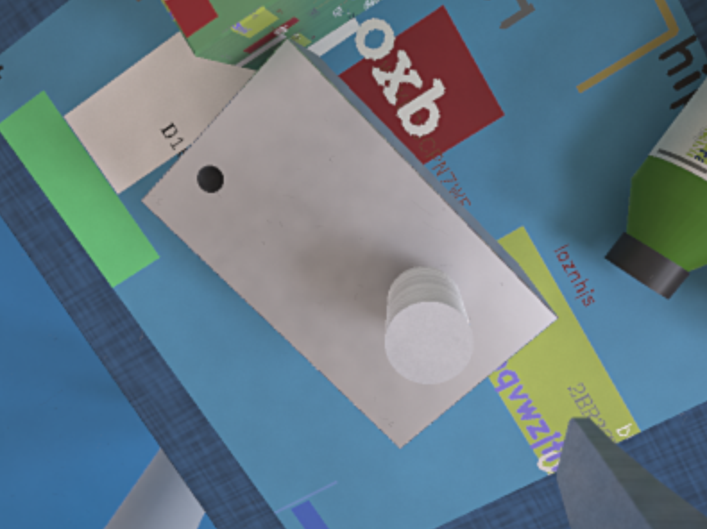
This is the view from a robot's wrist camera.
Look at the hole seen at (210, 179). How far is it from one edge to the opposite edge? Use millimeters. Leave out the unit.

9

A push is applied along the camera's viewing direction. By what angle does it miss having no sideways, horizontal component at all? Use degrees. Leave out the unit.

14

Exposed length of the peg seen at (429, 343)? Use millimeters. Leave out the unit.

41

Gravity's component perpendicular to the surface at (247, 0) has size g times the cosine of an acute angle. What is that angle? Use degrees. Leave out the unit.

0

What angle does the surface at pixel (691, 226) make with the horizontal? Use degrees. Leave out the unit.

33

